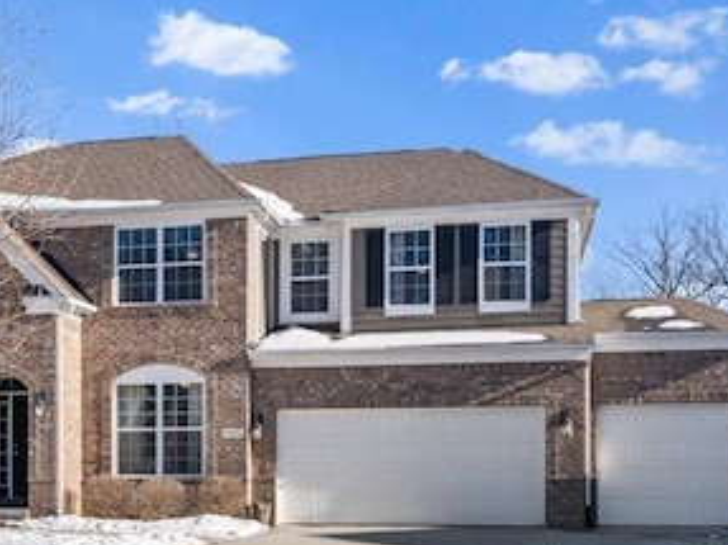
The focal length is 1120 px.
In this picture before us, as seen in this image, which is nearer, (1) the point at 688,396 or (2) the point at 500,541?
(2) the point at 500,541

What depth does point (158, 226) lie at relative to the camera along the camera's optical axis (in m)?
23.4

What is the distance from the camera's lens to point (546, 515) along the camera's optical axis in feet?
72.0

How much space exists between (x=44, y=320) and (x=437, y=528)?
874cm

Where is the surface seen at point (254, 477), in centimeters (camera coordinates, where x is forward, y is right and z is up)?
(2253, -221, -418)

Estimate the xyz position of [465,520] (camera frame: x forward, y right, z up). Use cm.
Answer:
(2218, 200, -491)

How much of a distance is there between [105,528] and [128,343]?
15.2ft

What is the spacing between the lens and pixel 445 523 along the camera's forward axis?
22.2m

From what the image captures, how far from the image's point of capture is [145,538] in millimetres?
17578

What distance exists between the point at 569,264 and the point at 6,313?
11.6 m

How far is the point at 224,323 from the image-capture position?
2292 centimetres

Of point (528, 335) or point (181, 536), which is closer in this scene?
point (181, 536)

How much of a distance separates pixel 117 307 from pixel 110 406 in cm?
208

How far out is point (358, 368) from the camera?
74.0ft

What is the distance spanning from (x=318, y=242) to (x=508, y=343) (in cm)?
530

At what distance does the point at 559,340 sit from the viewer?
22100 millimetres

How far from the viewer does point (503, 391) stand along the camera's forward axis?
22178 millimetres

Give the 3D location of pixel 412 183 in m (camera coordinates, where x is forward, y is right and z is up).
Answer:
(25.44, 1.03, 1.94)

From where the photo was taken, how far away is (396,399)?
22467 millimetres

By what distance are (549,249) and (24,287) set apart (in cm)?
1083
